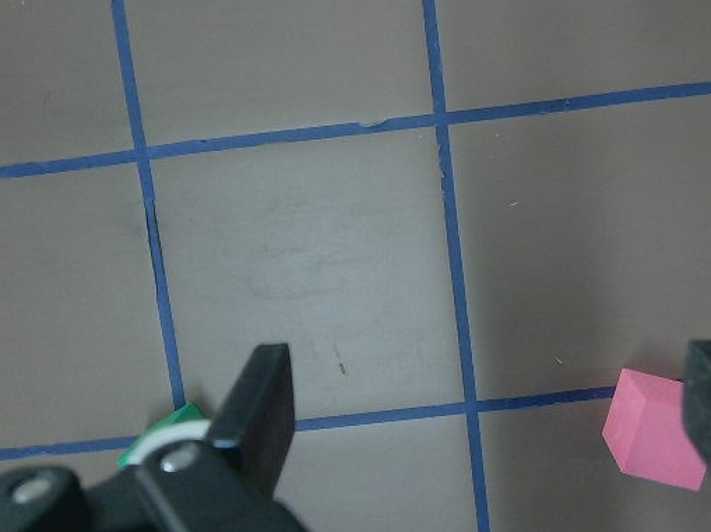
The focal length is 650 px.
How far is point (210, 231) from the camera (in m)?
0.521
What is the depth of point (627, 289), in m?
0.524
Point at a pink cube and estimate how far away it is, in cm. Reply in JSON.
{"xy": [655, 427], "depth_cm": 47.1}
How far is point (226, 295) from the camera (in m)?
0.526
